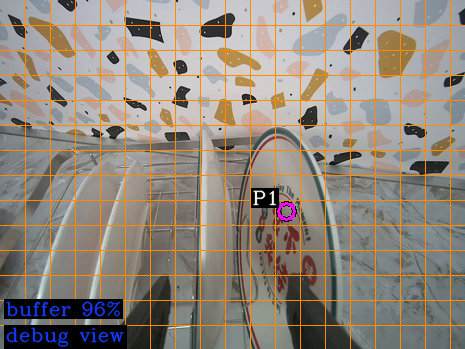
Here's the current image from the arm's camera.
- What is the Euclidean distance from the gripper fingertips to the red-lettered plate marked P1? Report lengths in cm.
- approximately 10.4 cm
